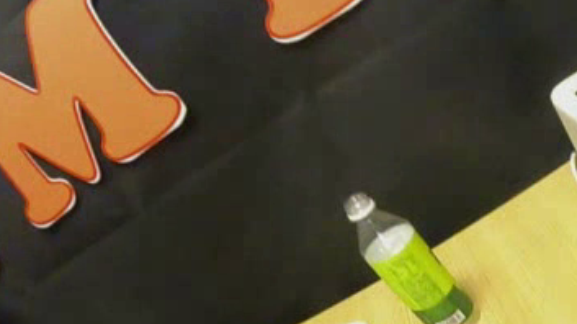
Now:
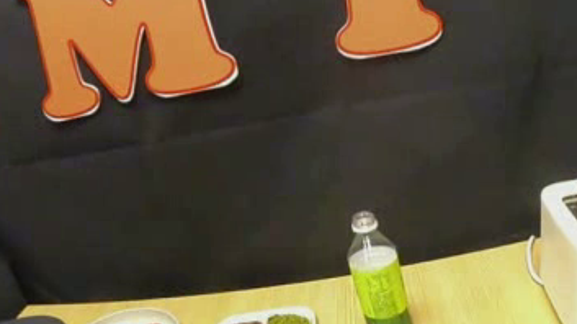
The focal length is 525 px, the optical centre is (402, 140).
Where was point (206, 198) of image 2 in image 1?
[221, 243]
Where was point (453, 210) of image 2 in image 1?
[477, 159]
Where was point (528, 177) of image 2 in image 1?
[540, 92]
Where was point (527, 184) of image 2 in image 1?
[541, 100]
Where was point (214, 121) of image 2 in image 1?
[189, 165]
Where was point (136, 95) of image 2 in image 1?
[103, 171]
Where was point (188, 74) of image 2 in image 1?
[140, 128]
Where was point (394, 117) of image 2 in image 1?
[367, 86]
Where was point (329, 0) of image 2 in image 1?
out of view
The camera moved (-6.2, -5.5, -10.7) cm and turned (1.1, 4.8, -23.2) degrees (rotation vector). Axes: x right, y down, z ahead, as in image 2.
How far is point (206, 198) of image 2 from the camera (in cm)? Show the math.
Match in image 1: (221, 243)
Lens distortion: too large to triangulate
Depth by eye ~ 83.9 cm
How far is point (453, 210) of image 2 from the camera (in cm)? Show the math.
Match in image 1: (477, 159)
Lens distortion: too large to triangulate
Depth by eye ~ 89.8 cm
